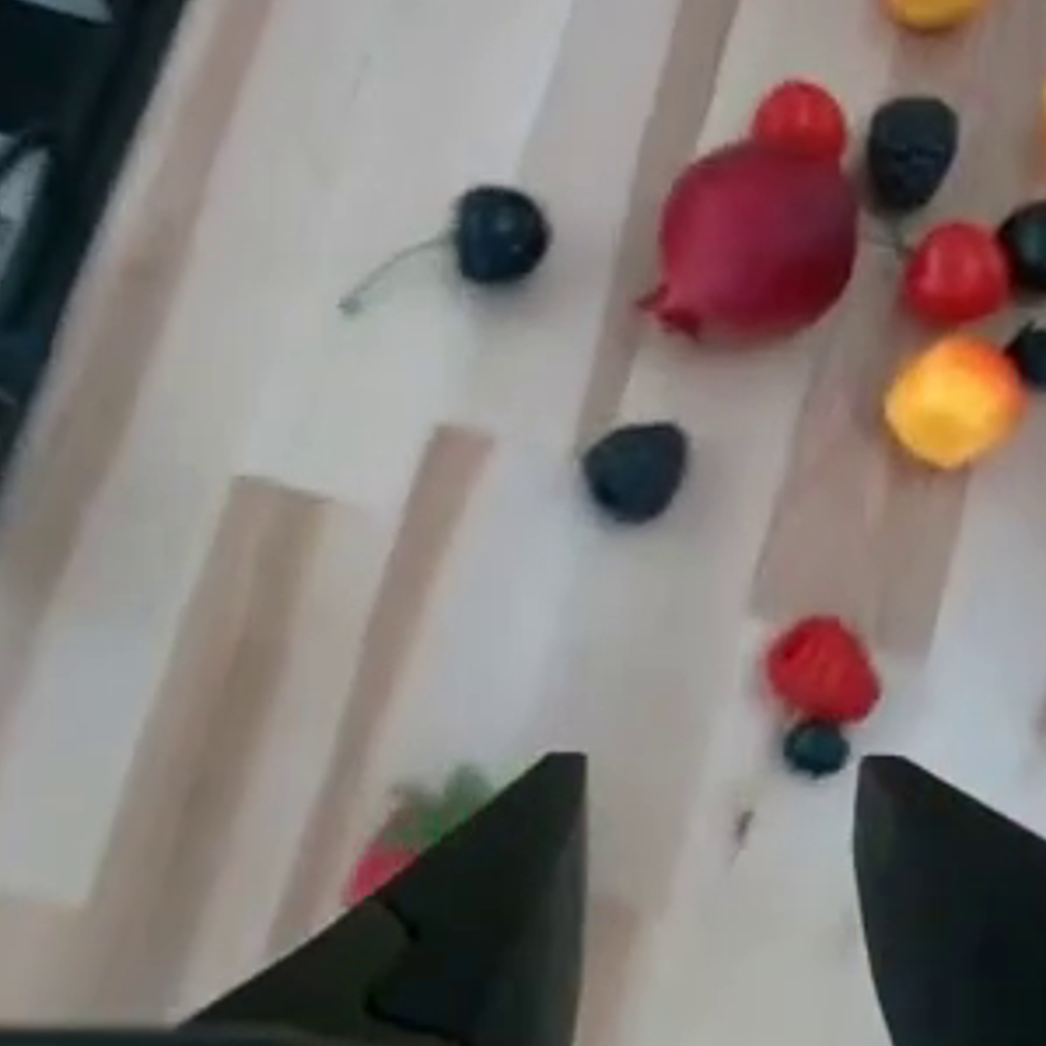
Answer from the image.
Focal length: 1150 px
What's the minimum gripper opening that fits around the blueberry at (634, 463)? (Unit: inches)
Roughly 0.9 inches.
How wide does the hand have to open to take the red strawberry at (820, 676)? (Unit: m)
Roughly 0.027 meters.
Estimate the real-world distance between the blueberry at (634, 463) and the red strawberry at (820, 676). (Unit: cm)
Roughly 6.5 centimeters.
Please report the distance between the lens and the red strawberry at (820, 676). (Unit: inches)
Roughly 10.2 inches.
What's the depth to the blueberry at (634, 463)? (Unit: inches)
Roughly 10.4 inches.
